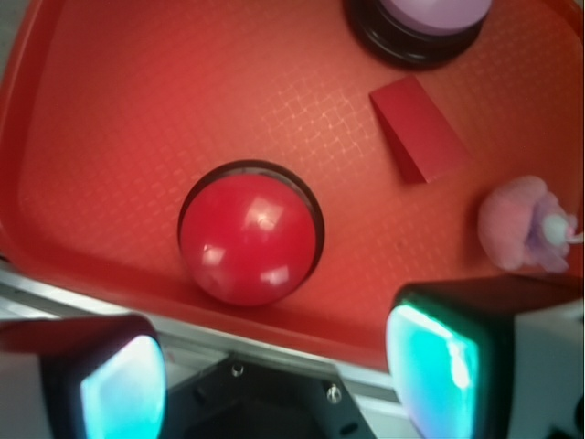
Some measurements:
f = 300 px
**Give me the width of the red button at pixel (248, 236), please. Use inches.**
3.1 in

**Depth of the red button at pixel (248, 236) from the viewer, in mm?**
146 mm

